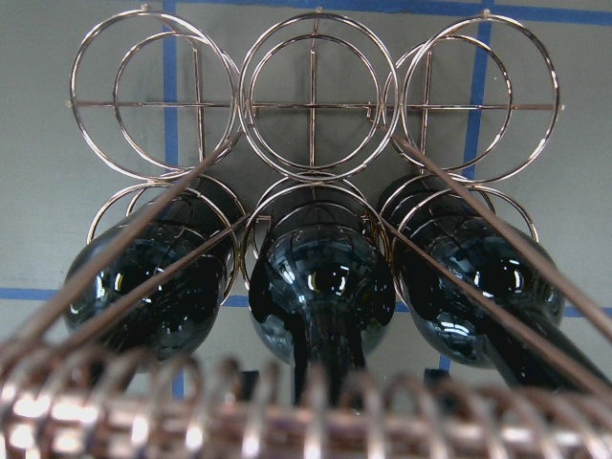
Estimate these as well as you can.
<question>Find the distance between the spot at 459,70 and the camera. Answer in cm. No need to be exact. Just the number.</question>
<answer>33</answer>
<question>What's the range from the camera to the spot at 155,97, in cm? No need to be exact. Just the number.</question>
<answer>34</answer>
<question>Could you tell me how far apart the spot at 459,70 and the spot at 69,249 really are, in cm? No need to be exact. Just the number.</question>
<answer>34</answer>
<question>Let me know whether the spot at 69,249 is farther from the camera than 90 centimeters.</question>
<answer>No.</answer>
